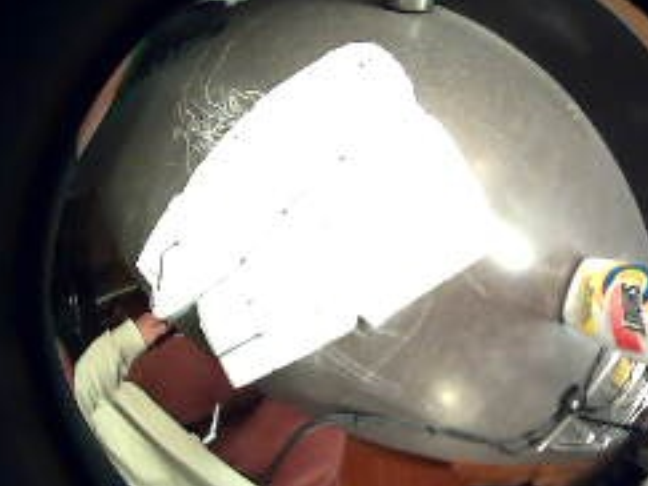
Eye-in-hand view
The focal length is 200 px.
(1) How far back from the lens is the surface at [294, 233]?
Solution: 219 mm
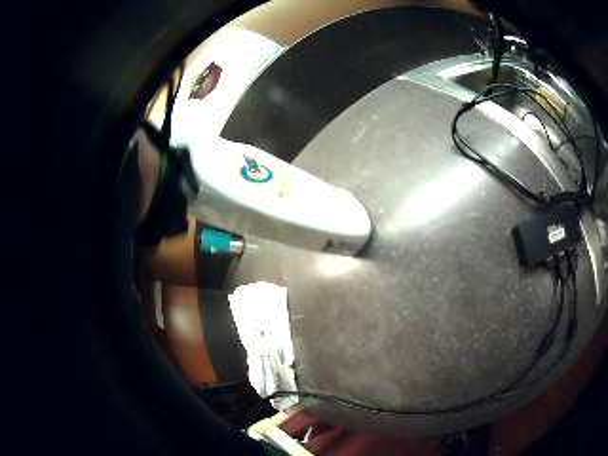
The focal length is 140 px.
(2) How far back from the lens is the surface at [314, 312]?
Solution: 217 mm
